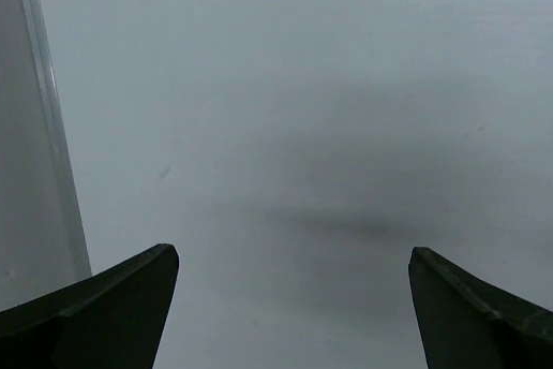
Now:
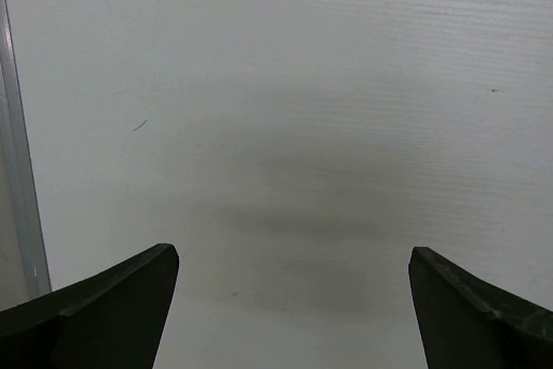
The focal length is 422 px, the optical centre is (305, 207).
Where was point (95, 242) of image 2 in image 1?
hidden
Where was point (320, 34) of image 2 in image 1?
[311, 90]
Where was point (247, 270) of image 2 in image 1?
[264, 302]
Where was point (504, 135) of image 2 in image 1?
[493, 173]
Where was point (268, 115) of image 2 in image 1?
[271, 163]
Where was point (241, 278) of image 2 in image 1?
[259, 309]
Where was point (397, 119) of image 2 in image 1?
[388, 162]
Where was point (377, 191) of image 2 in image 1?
[376, 229]
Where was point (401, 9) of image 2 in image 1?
[382, 62]
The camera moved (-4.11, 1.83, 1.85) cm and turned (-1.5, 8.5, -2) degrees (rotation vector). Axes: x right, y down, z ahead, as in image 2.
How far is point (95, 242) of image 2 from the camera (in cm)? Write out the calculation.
In image 1: hidden, so can't triangulate
Depth ≈ 31.6 cm
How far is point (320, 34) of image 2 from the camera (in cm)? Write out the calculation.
In image 1: (311, 90)
Lens distortion: small
Without the rotation = (311, 90) rotated by (1.5, -8.5, 2) degrees = (252, 76)
Shift in x = 252 − 320 = -68 px
Pixels from centre = 252 − 305 = -53 px
Depth = (focal length × move right − pixels from centre × move ahead) ÷ shift = (422 × (-4.11) − (-53) × 1.85) ÷ (-68) = (-1734.42 − (-98.05)) ÷ (-68) = -1636.37 ÷ (-68) = 24.1 cm
